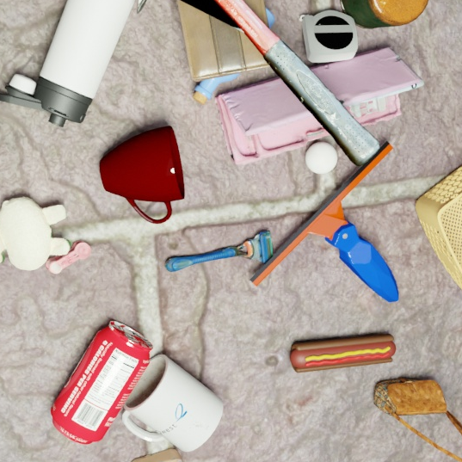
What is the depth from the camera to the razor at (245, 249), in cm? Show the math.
Edges: (168, 271), (272, 241)
True span across the view ≈ 13.7 cm
Apparent span = √((272 - 168)² + (271 - 241)²) = 108 px
Focal length ≈ 790 px
Distance = focal length · true span / apparent span = 790 · 13.7 / 108 = 100.2 cm
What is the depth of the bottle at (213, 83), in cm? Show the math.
Edges: (276, 18), (197, 102)
True span across the view ≈ 13.6 cm
Apparent span = √((276 - 197)² + (102 - 18)²) = 115 px
Distance = focal length · true span / apparent span = 790 · 13.6 / 115 = 93.4 cm
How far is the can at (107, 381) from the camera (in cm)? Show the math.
Edges: (135, 330), (68, 439)
True span across the view ≈ 15.8 cm
Apparent span = √((135 - 68)² + (439 - 330)²) = 128 px
Distance = focal length · true span / apparent span = 790 · 15.8 / 128 = 97.5 cm
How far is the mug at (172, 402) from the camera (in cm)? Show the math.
Edges: (135, 386), (213, 432)
True span across the view ≈ 11.6 cm
Apparent span = √((213 - 135)² + (432 - 386)²) = 91 px
Distance = focal length · true span / apparent span = 790 · 11.6 / 91 = 100.7 cm
